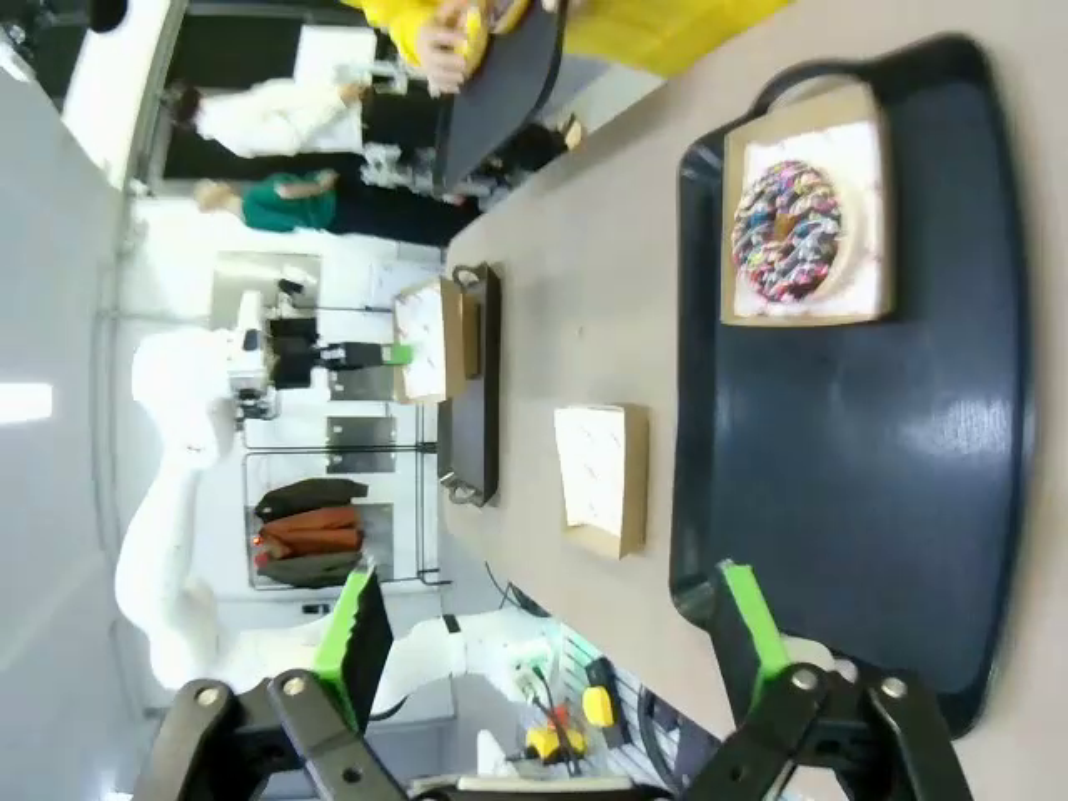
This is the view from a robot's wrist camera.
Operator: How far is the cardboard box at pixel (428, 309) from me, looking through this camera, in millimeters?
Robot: 710 millimeters
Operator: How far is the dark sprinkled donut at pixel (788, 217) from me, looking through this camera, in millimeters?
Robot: 336 millimeters
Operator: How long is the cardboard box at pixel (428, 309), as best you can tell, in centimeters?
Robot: 14.6 centimeters
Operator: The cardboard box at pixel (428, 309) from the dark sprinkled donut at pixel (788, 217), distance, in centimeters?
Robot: 47.0 centimeters
